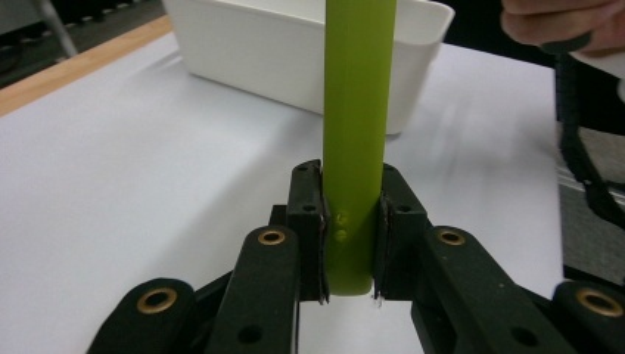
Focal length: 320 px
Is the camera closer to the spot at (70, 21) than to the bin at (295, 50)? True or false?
false
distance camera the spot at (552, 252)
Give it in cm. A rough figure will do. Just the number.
23
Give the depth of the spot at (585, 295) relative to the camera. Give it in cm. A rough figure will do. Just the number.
6
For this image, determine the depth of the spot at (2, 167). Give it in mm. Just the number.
268
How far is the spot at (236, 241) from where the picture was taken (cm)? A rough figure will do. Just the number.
23
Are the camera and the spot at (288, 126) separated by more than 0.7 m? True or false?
false
